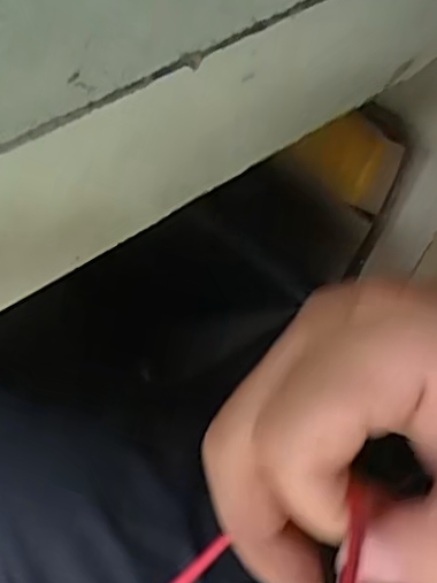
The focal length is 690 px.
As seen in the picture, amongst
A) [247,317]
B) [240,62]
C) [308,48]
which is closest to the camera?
[240,62]

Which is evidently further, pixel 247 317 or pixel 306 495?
pixel 247 317

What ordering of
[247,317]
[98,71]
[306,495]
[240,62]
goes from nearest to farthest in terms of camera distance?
[306,495]
[98,71]
[240,62]
[247,317]

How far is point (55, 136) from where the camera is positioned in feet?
0.77

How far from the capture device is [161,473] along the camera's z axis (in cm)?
34.5

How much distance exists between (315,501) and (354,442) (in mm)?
19

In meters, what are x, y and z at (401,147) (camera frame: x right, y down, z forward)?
(0.140, -0.112, 0.572)

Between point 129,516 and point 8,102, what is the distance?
204 mm

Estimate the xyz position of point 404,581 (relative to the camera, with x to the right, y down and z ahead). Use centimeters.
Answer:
(4.3, 6.8, 16.9)

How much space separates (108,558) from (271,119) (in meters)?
0.22

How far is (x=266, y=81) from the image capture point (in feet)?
1.00

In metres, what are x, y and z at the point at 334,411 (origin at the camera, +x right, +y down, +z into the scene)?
(0.027, 0.029, 0.171)

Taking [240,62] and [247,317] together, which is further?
[247,317]

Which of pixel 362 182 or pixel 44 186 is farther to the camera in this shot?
pixel 362 182

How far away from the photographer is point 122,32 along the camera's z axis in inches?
10.19

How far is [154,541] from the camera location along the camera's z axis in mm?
333

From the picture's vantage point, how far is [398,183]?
0.62 meters

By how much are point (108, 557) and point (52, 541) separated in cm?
2.9

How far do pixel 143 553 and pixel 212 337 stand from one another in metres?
0.31

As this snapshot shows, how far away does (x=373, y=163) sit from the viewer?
0.60 meters

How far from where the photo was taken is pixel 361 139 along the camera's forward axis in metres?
0.57

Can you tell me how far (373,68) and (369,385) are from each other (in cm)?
23.5

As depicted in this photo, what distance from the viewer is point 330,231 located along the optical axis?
2.182 feet
